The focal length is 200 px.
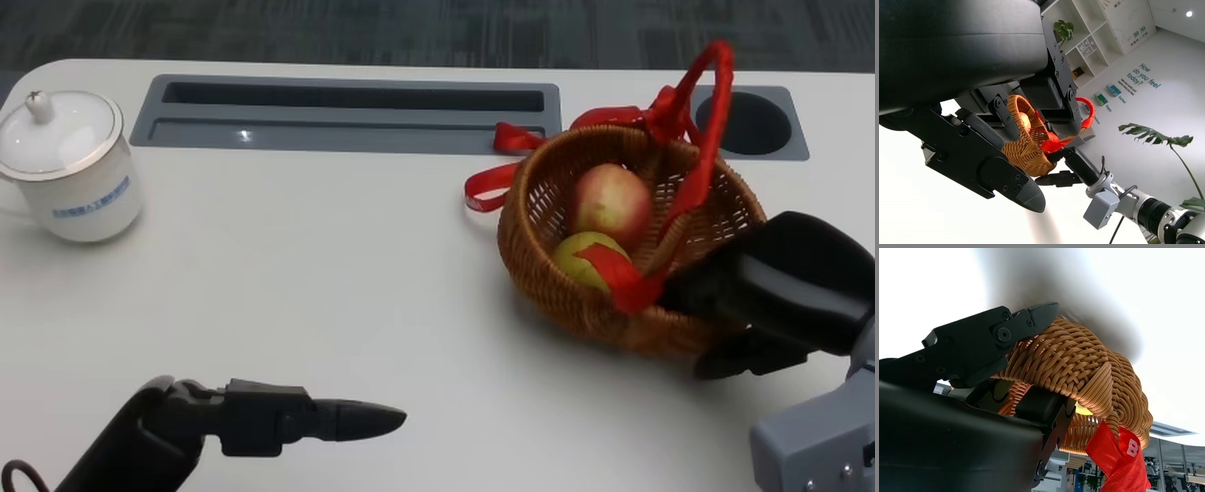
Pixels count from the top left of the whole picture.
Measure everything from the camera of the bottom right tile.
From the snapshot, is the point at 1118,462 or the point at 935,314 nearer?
the point at 1118,462

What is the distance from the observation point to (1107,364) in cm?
12.8

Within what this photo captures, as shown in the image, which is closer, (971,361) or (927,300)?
(971,361)

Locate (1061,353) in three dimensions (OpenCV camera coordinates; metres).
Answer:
(0.011, -0.011, 0.118)

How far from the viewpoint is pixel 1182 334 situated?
18.1 cm

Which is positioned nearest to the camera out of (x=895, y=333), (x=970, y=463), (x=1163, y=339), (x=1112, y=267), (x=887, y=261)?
(x=970, y=463)

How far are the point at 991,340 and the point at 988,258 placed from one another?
94mm

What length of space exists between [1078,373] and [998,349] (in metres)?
0.053

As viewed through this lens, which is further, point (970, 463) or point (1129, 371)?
point (1129, 371)

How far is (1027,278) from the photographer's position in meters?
0.150

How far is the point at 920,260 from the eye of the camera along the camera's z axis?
0.504ft

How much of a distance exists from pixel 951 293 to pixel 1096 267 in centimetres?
12.8

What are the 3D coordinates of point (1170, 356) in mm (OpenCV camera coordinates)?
(136, -16, 214)

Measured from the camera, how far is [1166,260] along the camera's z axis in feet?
0.408

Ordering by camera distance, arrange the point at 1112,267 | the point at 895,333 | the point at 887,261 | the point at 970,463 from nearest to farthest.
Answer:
the point at 970,463 < the point at 1112,267 < the point at 887,261 < the point at 895,333

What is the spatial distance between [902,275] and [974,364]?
156mm

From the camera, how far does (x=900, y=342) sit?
290 mm

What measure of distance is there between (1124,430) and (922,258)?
204 millimetres

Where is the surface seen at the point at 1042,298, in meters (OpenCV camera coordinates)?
(-0.001, -0.060, 0.165)

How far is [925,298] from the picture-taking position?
0.194 metres

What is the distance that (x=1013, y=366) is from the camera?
0.121m

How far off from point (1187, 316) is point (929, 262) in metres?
0.210

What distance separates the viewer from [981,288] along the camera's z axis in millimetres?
170
